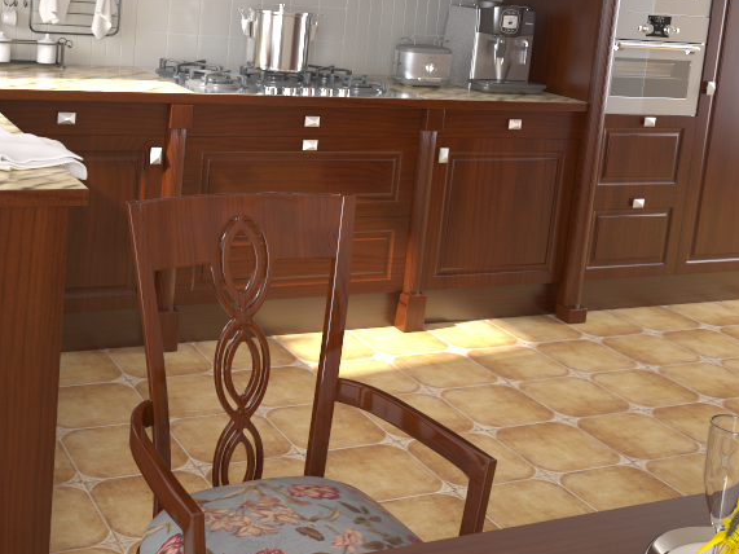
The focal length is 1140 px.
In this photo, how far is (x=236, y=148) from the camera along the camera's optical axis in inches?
139

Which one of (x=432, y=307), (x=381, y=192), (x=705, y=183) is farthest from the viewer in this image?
(x=705, y=183)

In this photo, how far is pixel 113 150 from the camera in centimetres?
334

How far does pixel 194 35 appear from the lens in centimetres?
396

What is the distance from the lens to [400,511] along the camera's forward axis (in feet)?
9.08

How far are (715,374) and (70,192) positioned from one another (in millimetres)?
2577

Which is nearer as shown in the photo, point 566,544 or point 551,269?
point 566,544

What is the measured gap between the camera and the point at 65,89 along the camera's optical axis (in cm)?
318

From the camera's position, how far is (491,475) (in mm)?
1444

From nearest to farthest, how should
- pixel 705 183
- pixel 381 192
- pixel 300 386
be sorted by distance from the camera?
1. pixel 300 386
2. pixel 381 192
3. pixel 705 183

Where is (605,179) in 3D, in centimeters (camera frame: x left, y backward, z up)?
(-88, -430, 37)

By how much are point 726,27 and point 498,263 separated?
4.25 feet

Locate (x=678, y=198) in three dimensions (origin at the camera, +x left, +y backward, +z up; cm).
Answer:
(-120, -450, 31)

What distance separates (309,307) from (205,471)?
1.10 metres

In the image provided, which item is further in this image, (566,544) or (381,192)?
(381,192)

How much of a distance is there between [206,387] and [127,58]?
4.06 ft

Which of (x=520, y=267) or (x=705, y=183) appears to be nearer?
(x=520, y=267)

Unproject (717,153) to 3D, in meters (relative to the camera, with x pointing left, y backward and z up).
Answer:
(-1.36, -4.53, 0.49)

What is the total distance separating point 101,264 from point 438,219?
3.90 ft

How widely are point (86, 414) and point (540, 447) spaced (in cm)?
122

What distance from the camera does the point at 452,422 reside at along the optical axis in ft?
10.8

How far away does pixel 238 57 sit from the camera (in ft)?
13.3

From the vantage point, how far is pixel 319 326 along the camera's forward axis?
390cm
